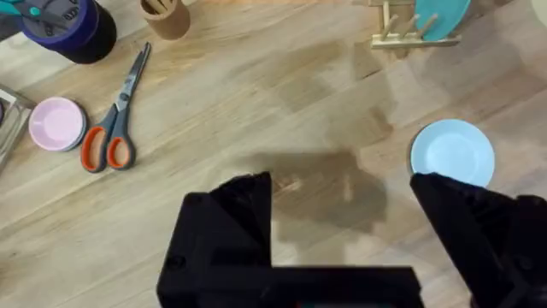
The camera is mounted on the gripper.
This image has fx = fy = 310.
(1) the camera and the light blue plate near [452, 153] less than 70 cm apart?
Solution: Yep
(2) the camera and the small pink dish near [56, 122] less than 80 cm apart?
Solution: Yep
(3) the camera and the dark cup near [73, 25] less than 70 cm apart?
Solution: Yep
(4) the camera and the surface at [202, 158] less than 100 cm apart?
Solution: Yep
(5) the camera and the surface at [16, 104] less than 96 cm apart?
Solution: Yep
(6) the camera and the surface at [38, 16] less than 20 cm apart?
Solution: Nope
